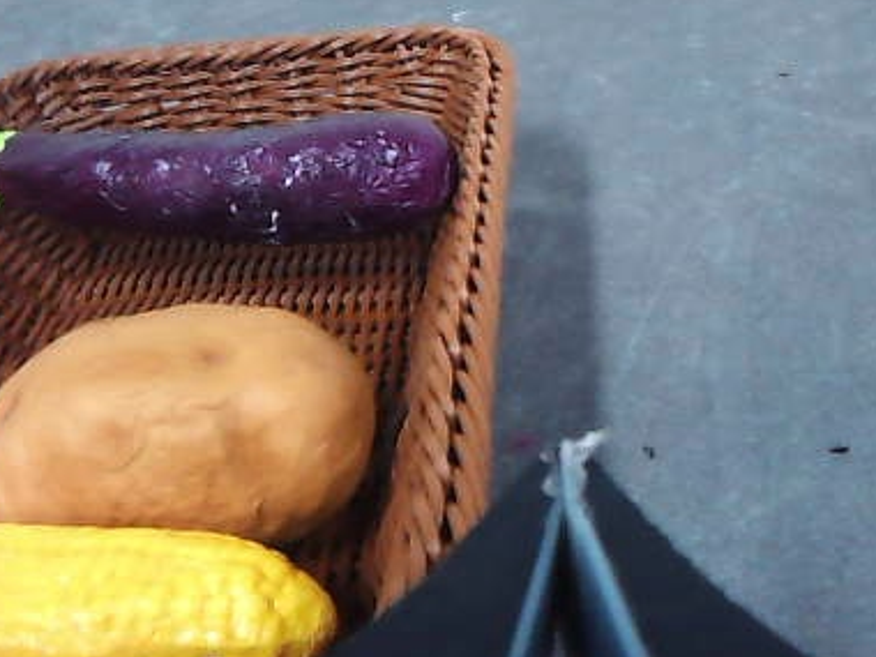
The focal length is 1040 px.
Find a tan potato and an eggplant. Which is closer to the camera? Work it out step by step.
Tan potato: pixel (213, 418), depth ≈ 22.3 cm
Eggplant: pixel (340, 176), depth ≈ 29.8 cm
Comparison: 22.3 < 29.8
Closer: tan potato
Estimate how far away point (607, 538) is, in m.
0.104
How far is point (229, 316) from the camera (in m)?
0.245
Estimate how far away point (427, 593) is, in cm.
9.2
